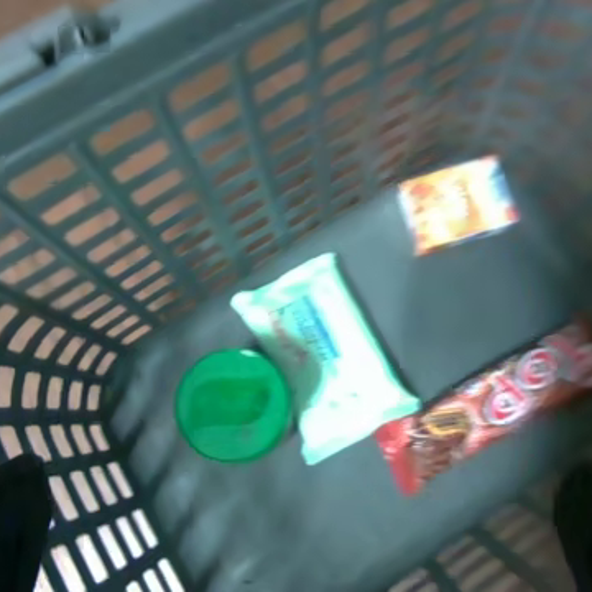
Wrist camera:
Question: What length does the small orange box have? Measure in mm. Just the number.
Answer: 81

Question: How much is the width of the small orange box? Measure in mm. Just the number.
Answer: 56

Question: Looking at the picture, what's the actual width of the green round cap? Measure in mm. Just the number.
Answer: 65

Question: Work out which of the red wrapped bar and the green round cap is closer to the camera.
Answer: green round cap

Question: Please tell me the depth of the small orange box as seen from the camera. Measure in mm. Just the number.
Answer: 398

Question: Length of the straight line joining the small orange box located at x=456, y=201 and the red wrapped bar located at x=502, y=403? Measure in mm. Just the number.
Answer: 150

